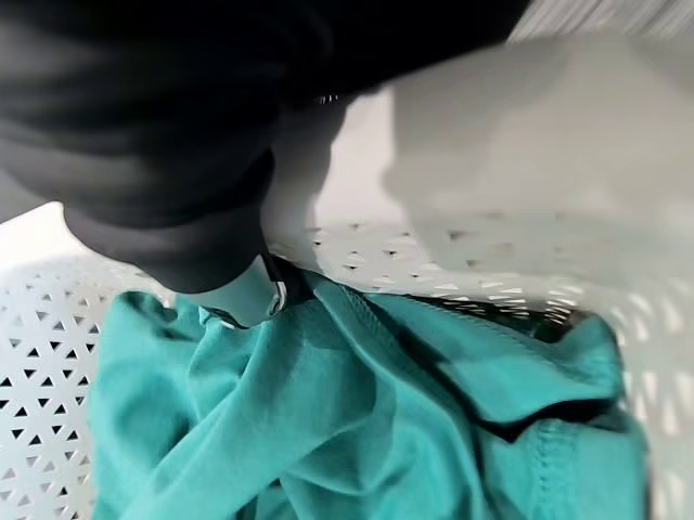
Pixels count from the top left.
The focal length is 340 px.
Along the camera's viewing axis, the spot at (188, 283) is 3 inches out.
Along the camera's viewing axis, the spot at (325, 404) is 4 inches out.
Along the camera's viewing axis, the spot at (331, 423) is 4 inches out.
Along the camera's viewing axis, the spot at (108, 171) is 2 inches out.
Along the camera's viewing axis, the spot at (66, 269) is 5 inches out.
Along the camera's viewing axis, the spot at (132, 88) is 2 inches out.
